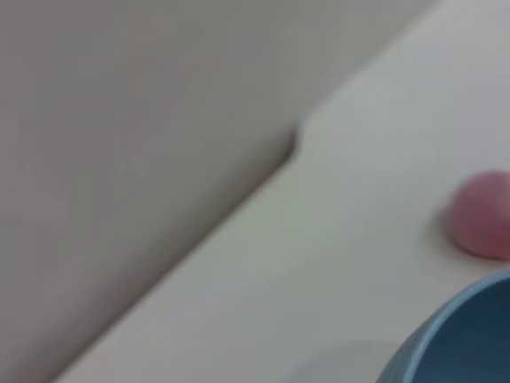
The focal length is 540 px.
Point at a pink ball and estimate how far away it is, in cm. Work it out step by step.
Pixel: (479, 217)
Edge pixels: (475, 175), (475, 256)
Span in the image = 256 − 175 = 81 px
Real span ≈ 5.6 cm
Distance from the camera = focal length × real span / span in the image = 540 × 5.6 / 81 = 37.3 cm
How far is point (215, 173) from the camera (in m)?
0.47
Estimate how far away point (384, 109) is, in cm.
49.6
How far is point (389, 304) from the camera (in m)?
0.37
